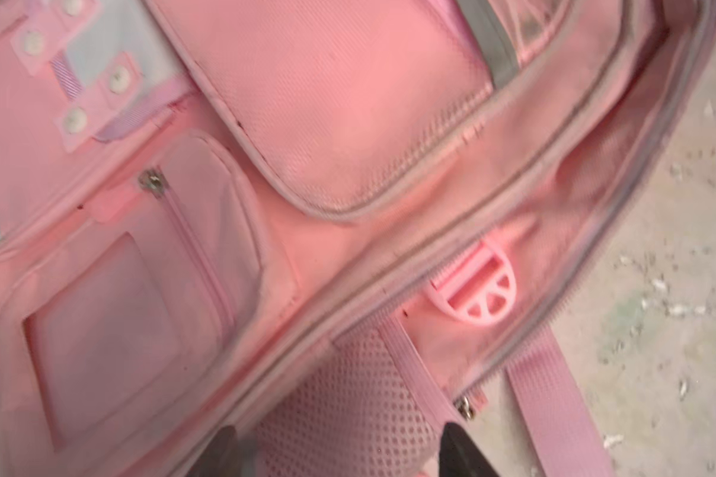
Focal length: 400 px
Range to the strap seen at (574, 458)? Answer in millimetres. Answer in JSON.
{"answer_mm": 177}
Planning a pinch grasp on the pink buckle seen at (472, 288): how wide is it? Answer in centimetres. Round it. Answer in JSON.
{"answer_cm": 3}
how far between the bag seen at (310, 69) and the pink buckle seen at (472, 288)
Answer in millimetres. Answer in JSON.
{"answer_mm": 102}
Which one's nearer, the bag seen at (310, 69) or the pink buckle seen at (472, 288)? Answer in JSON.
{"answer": "pink buckle"}
